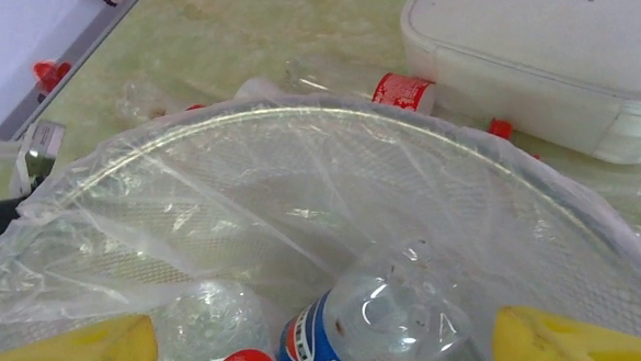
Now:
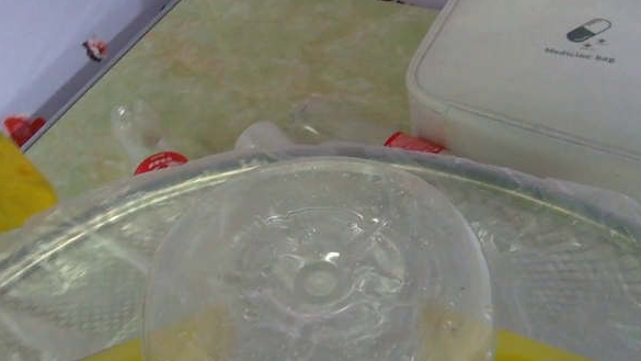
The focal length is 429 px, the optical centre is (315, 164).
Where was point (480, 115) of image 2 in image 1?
[465, 54]
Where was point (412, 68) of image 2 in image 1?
[406, 10]
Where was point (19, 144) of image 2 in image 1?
[48, 89]
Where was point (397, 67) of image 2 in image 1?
[397, 7]
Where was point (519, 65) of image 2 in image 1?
[506, 5]
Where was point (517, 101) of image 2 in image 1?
[500, 40]
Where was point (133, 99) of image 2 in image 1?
[149, 44]
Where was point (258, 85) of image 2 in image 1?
[266, 26]
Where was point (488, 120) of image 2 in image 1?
[472, 58]
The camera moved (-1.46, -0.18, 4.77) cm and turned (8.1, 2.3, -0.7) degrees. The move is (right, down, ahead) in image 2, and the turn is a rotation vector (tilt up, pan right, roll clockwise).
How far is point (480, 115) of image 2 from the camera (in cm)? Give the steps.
Same point in image 1: (465, 54)
Lens distortion: small
Without the rotation = (465, 54) rotated by (-8.1, -2.3, 0.7) degrees = (443, 119)
Disparity in x = 443 - 480 = -37 px
Pixels from centre = 443 - 315 = 128 px
Depth = (focal length · move right - pixels from centre · move ahead) / disparity = (429 · (-1.46) - 128 · 4.77) / (-37) = (-626.34 - 610.56) / (-37) = -1236.9 / (-37) = 33.4 cm
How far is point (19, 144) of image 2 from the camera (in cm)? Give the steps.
Same point in image 1: (48, 89)
Lens distortion: small
Without the rotation = (48, 89) rotated by (-8.1, -2.3, 0.7) degrees = (28, 146)
Disparity in x = 28 - 19 = 9 px, too small to triangulate
Depth ≈ 67.1 cm
